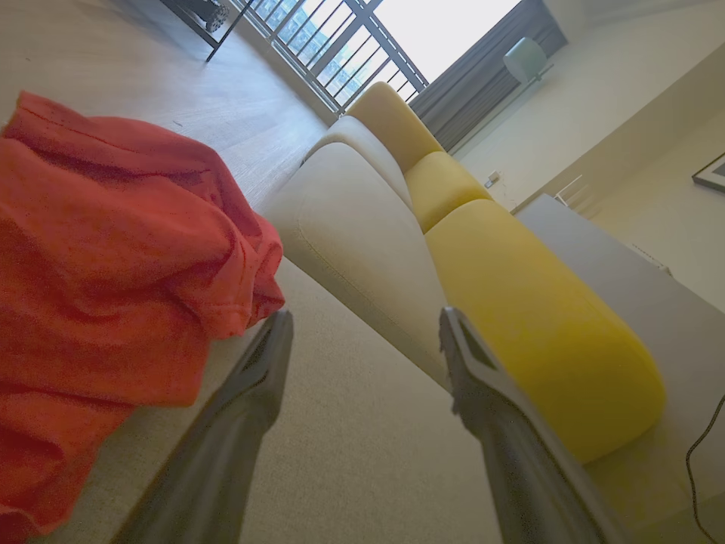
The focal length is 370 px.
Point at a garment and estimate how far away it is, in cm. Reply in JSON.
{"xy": [46, 264], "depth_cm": 13.8}
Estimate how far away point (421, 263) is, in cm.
112.7
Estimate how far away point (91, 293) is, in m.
0.153
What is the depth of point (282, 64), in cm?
341.5
